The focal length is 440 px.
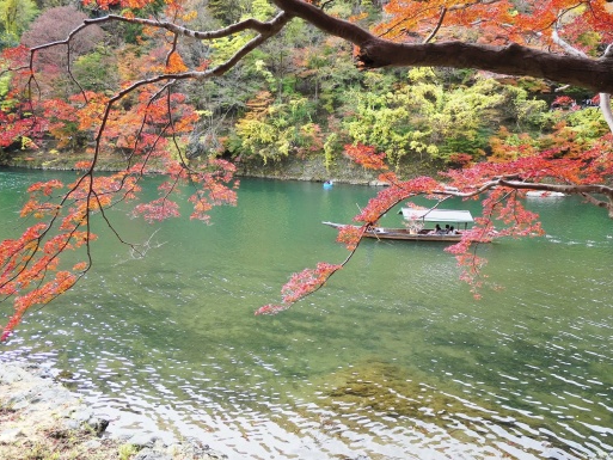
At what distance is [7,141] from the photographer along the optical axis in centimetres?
399

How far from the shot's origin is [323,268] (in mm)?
5176

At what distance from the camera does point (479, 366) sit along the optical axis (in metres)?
6.44

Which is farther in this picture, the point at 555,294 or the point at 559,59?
the point at 555,294

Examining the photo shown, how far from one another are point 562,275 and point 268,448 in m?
9.25

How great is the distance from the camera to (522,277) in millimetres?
10647

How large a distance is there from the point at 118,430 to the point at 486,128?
80.7ft

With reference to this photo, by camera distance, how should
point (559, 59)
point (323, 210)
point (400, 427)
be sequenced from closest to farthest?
point (559, 59) < point (400, 427) < point (323, 210)

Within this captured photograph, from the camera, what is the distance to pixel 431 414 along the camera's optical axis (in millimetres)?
5243

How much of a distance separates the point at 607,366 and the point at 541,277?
4420 millimetres

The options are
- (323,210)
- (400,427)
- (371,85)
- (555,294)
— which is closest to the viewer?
(400,427)

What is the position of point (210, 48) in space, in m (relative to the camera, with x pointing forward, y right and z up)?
(26.35, -5.84, 11.03)

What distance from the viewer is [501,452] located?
4.65 metres

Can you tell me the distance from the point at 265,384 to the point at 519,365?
12.1ft

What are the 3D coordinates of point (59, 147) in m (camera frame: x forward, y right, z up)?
(29.67, -17.24, 5.74)

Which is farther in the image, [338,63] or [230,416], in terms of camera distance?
[338,63]

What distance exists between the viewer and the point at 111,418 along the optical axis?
4.77 meters

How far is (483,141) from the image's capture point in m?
23.9

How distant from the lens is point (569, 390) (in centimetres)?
591

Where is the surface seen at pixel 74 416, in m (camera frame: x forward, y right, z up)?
(4.22, -2.29, -1.84)

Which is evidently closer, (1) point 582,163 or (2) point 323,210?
(1) point 582,163

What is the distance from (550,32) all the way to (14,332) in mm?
8419

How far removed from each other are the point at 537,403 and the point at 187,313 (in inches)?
218
